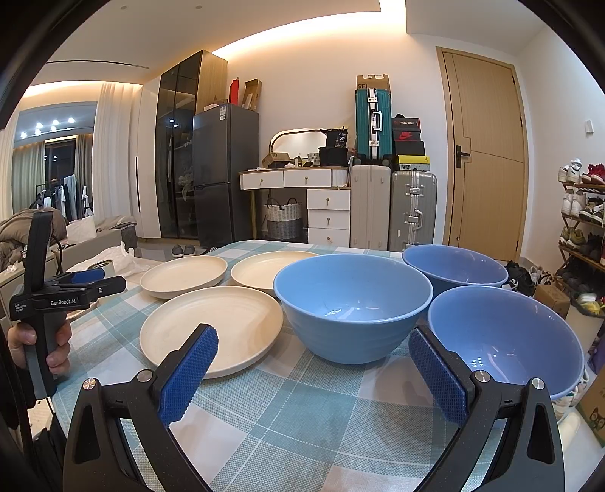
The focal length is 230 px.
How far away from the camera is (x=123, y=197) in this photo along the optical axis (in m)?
2.632

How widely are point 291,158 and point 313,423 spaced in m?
2.541

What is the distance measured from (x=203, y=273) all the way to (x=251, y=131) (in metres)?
2.407

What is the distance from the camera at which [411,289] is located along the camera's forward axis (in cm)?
26.8

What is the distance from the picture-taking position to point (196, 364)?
0.079 metres

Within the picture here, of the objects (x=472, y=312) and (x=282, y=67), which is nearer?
(x=472, y=312)

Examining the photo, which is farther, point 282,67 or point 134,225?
point 282,67

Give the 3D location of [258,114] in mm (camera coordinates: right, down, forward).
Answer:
(-668, -1750, 2349)

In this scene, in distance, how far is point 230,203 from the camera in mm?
2263

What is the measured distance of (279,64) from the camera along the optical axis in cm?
203.7

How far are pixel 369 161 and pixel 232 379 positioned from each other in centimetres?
199.2

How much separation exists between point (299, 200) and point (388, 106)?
4.206 ft

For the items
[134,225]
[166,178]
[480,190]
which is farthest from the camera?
[166,178]

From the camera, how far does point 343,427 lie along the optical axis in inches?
6.71

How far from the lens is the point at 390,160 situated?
182.0 centimetres

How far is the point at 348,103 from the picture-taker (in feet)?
6.619

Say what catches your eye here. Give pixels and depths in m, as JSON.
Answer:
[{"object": "big blue bowl", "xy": [351, 302], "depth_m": 0.342}]

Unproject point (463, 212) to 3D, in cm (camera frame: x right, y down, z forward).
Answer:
(165.2, -51.3, 210.7)
